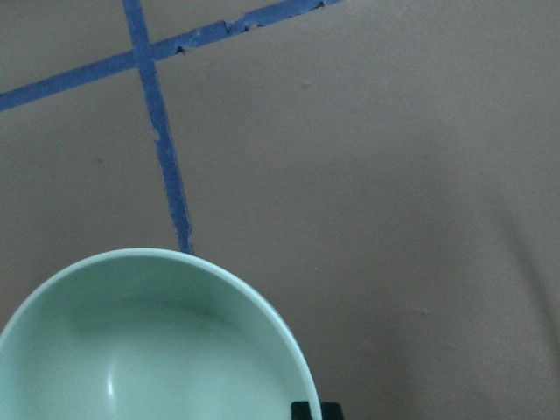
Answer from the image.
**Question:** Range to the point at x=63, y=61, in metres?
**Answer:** Approximately 0.223 m.

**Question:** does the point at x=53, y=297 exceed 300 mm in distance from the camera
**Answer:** no

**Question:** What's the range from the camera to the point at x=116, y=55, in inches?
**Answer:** 8.6 in from the camera.

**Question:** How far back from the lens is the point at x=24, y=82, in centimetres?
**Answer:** That's 22.6 cm.

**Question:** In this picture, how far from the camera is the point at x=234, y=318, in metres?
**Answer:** 0.187 m, roughly.

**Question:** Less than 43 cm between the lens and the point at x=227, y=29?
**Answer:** yes

